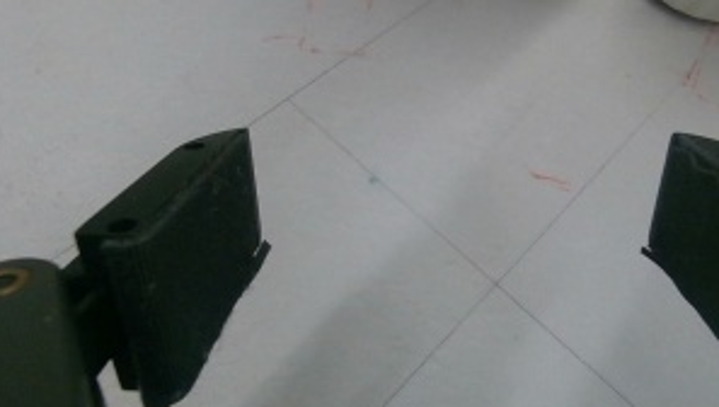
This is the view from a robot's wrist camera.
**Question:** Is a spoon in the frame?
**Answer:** No.

**Question:** Point to the bare tabletop.
**Answer:** (453,163)

